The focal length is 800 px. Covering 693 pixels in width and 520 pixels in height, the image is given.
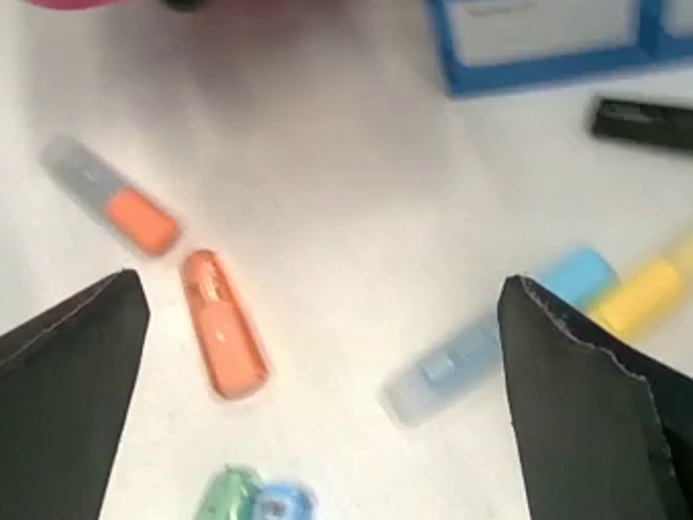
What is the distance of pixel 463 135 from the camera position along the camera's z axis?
0.435 metres

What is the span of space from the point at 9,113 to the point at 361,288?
0.285m

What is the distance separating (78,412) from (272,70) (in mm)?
397

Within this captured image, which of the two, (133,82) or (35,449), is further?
(133,82)

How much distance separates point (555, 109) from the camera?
0.427m

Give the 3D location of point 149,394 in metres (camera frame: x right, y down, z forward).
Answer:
(-0.101, 0.069, 0.417)

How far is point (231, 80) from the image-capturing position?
492 mm

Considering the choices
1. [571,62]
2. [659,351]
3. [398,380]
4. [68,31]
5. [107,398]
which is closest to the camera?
[107,398]

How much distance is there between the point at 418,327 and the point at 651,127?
6.06 inches

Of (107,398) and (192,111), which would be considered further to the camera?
(192,111)

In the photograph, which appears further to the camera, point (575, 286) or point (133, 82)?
point (133, 82)

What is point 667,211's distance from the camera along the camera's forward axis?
0.388 metres

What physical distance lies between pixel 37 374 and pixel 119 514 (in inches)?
12.57

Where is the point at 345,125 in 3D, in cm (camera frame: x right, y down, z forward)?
(-0.1, -7.8, 45.7)

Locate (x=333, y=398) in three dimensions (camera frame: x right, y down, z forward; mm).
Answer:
(-6, 67, 392)

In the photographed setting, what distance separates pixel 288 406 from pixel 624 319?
0.537 feet

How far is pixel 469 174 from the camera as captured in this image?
0.424m

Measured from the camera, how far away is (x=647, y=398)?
8.9cm

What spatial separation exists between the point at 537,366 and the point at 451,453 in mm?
253

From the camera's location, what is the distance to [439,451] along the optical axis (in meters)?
0.369

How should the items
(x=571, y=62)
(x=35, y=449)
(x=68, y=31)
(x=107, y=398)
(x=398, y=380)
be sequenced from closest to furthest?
1. (x=35, y=449)
2. (x=107, y=398)
3. (x=398, y=380)
4. (x=571, y=62)
5. (x=68, y=31)

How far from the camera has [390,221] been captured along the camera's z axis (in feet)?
1.392

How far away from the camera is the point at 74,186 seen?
0.480 metres
